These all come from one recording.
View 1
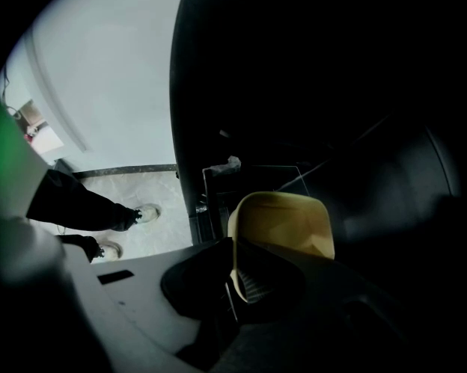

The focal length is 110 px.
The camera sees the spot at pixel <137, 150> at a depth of 479mm.
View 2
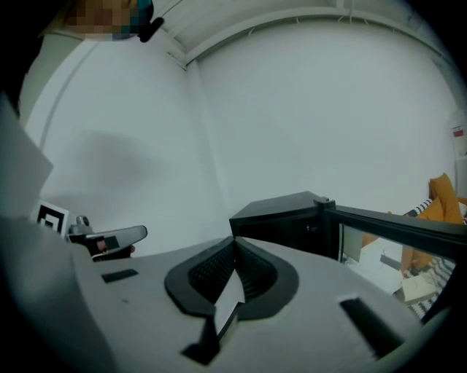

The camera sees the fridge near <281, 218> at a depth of 381mm.
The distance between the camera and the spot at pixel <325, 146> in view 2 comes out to 576mm.
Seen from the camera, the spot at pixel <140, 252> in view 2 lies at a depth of 348mm.
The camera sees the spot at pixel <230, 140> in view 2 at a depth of 803mm.
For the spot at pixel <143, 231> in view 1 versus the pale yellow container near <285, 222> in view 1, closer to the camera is the pale yellow container near <285, 222> in view 1.
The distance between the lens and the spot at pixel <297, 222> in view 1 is 152mm.
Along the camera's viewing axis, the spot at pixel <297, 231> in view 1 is 151mm out.
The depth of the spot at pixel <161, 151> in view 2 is 586mm.
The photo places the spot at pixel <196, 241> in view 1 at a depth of 611mm.
